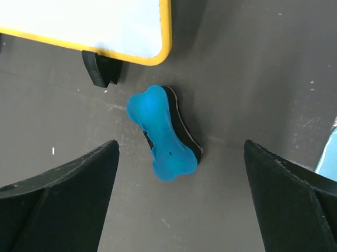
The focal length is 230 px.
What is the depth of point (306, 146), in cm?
17.0
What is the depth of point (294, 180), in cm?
8.5
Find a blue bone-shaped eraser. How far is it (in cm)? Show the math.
Pixel: (162, 141)
Edge pixels: (145, 90), (184, 174)
Apparent size = √((184 - 145)² + (174 - 90)²) = 93 px
Real size ≈ 7.2 cm
Distance = focal length × real size / apparent size = 230 × 7.2 / 93 = 17.8 cm
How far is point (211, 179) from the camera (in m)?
0.193
